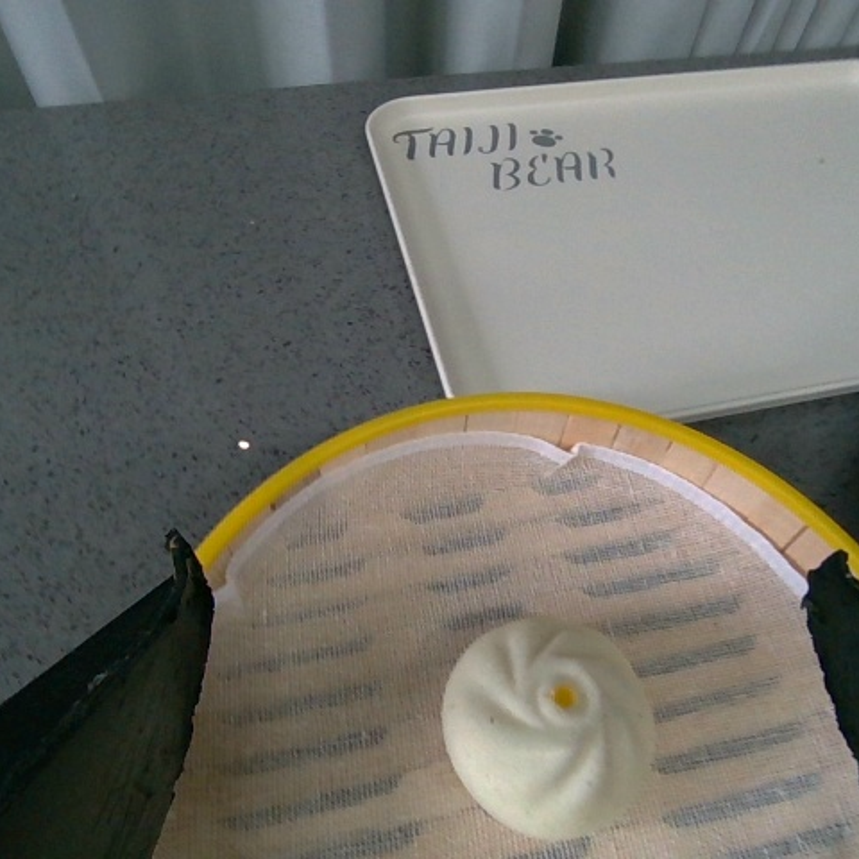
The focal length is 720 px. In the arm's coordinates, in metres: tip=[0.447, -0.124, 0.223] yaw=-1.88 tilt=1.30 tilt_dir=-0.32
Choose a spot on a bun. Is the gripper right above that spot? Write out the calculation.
Bun: at (548, 725)
Where the gripper would land: (452, 840)
Offset right in the picture ≈ 0.022 m
Offset up in the picture ≈ 0.016 m
Picture right, in the arm's axes = (cos(yaw), sin(yaw)) = (cos(-1.88), sin(-1.88)) = (-0.304, -0.953)
Picture up, in the arm's axes = (-sin(yaw), cos(yaw)) = (0.953, -0.304)
Move = offset right · picture right + offset up · picture up = 0.022 · (-0.304, -0.953) + 0.016 · (0.953, -0.304) = (0.009, -0.026) m
New position = tip + move = (0.447, -0.124) + (0.009, -0.026) = (0.456, -0.150) m
Length of the move = √(0.009² + (-0.026)²) = 0.028 m
Lined up (within 0.02 m)? 0.028 ≥ 0.02, so no
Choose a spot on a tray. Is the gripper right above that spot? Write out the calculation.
Tray: at (673, 235)
Where the gripper would land: (452, 840)
Offset right in the picture ≈ 0.125 m
Offset up in the picture ≈ 0.301 m
Picture right, in the arm's axes = (cos(yaw), sin(yaw)) = (cos(-1.88), sin(-1.88)) = (-0.304, -0.953)
Picture up, in the arm's axes = (-sin(yaw), cos(yaw)) = (0.953, -0.304)
Move = offset right · picture right + offset up · picture up = 0.125 · (-0.304, -0.953) + 0.301 · (0.953, -0.304) = (0.249, -0.211) m
New position = tip + move = (0.447, -0.124) + (0.249, -0.211) = (0.696, -0.335) m
Length of the move = √(0.249² + (-0.211)²) = 0.326 m
Lined up (within 0.02 m)? 0.326 ≥ 0.02, so no
